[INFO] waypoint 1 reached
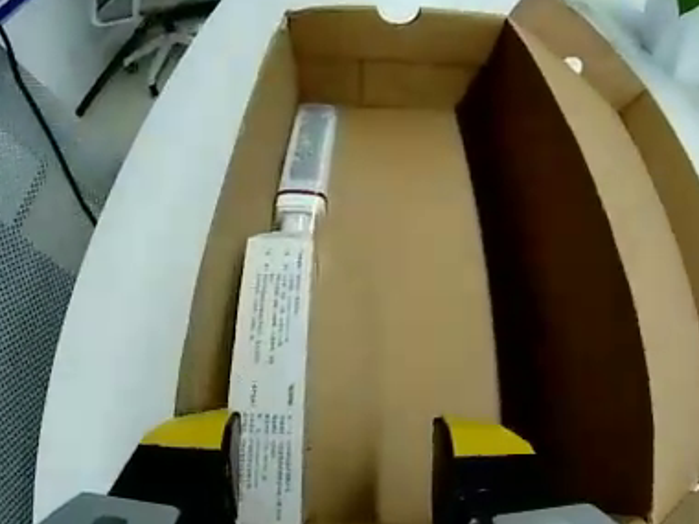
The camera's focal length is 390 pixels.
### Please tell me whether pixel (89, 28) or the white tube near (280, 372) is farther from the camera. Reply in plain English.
Pixel (89, 28) is further.

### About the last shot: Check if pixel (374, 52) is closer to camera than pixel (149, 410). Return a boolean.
False

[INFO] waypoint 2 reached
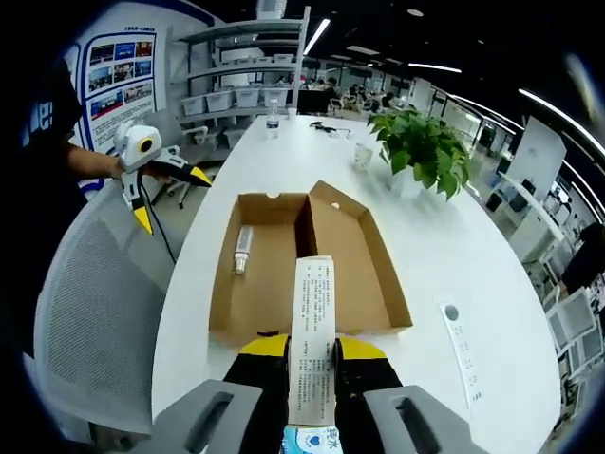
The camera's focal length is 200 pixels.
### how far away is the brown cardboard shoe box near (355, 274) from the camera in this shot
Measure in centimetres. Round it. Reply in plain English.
Roughly 33cm.

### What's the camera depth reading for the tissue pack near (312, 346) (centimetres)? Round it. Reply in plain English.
I'd say 10cm.

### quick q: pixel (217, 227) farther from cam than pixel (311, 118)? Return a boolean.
False

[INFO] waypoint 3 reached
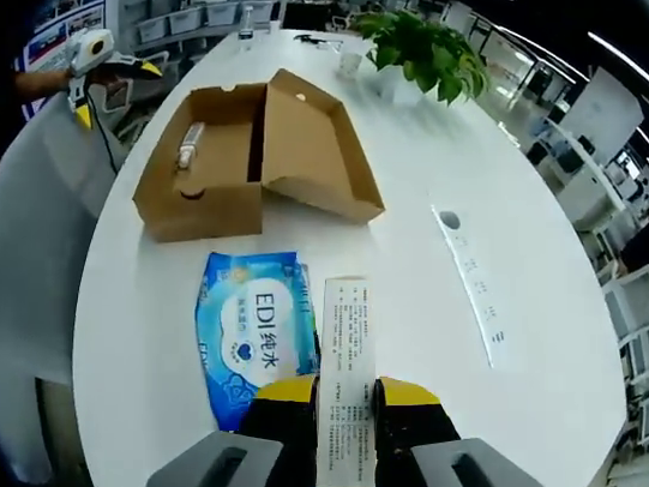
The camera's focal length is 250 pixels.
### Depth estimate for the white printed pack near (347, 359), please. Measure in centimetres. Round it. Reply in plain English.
It's 11cm away.

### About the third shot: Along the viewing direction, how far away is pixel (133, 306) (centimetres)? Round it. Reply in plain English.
24cm, roughly.

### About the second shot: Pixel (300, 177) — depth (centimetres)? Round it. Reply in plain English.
Roughly 66cm from the viewpoint.

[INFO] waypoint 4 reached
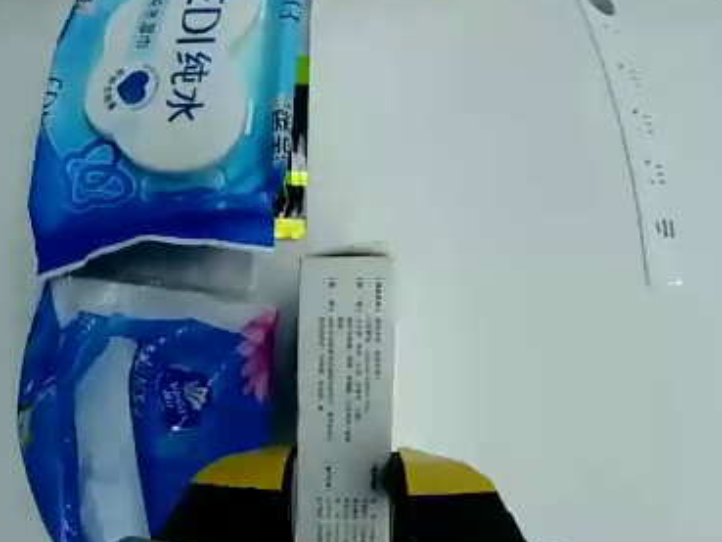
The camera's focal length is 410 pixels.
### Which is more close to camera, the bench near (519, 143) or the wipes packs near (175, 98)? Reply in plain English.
Should be the wipes packs.

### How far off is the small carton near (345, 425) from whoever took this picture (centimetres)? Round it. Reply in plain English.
Roughly 11cm from the viewpoint.

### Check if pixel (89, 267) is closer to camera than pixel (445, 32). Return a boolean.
True

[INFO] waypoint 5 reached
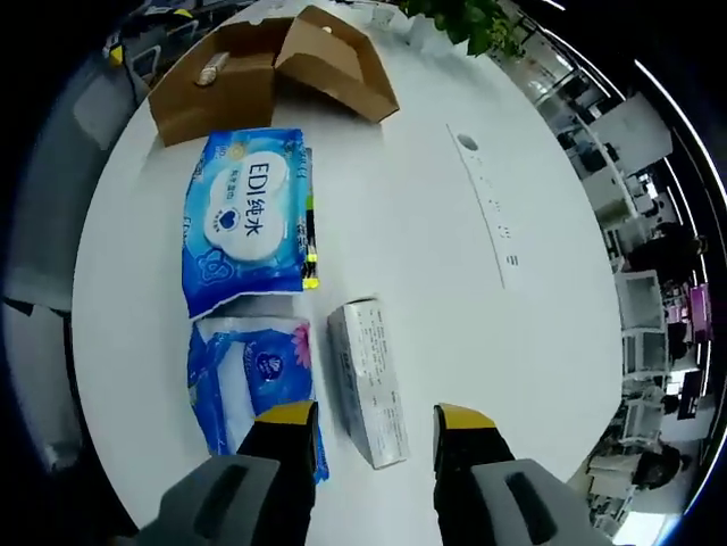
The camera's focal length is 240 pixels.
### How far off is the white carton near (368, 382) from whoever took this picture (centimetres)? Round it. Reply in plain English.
It's roughly 14cm from the lens.

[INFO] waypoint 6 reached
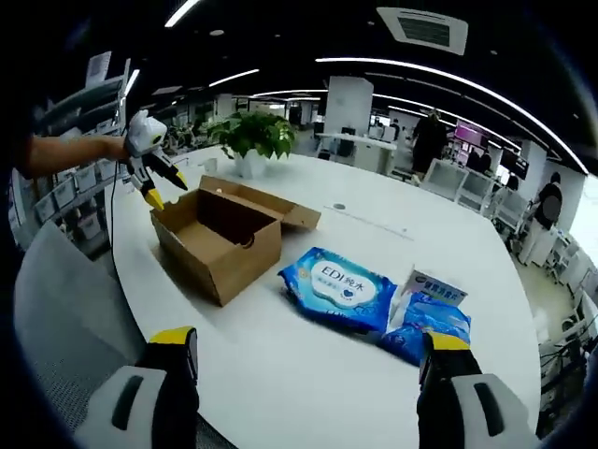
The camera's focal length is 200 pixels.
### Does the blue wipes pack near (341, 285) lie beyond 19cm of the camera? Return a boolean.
True

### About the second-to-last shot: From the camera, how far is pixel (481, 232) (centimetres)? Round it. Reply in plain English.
The camera is 28cm from pixel (481, 232).

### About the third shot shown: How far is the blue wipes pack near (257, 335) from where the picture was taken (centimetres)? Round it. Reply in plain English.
It's 22cm away.

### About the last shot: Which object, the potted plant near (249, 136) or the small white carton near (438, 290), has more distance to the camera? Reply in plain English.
The potted plant, it's more distant.

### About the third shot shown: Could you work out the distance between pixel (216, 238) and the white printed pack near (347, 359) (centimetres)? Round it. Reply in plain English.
About 25cm apart.

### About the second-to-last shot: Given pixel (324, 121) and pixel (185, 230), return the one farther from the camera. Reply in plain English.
Pixel (324, 121) sits farther back.

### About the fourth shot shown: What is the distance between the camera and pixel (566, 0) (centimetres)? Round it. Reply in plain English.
I'd estimate 25cm.

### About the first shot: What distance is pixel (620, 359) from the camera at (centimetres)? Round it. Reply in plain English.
Pixel (620, 359) sits about 12cm away.

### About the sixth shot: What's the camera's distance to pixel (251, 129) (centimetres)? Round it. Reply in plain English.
I'd estimate 65cm.

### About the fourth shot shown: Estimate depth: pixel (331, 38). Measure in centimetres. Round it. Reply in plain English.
Roughly 19cm.

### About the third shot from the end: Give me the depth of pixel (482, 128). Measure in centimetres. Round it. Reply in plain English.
About 21cm.

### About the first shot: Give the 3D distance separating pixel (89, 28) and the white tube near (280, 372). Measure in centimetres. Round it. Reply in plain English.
Roughly 215cm in a straight line.

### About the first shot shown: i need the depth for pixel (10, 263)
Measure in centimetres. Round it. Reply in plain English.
Depth: 19cm.

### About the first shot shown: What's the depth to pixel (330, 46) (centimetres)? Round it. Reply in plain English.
About 23cm from the camera.

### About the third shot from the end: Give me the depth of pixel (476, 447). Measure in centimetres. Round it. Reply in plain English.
About 19cm from the camera.

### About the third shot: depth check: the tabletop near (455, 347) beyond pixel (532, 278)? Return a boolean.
False

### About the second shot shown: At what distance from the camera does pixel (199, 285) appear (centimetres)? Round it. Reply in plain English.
Roughly 34cm from the viewpoint.

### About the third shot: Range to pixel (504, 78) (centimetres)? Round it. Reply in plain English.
Approximately 374cm.

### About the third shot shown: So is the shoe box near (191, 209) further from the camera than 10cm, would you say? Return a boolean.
True

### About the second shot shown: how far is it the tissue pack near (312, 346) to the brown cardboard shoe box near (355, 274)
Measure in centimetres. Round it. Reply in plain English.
My estimate is 24cm.

